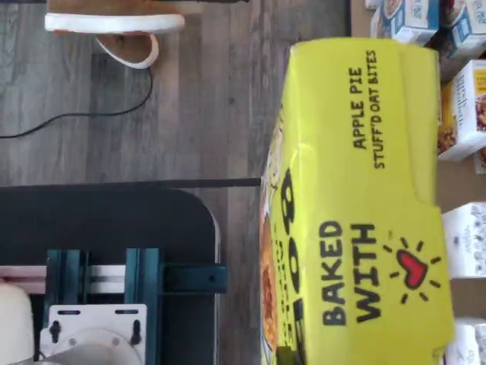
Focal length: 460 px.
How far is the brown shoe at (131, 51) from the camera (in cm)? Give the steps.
Actual span ≈ 12.1 cm
Opposite edges: (106, 52), (158, 51)
Span in pixels = √((158 - 106)² + (52 - 51)²) = 52 px
Depth = focal length · actual span / span in pixels = 460 · 12.1 / 52 = 107.0 cm
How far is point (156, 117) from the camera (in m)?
1.087
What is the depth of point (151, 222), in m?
0.693
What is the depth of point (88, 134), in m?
1.082
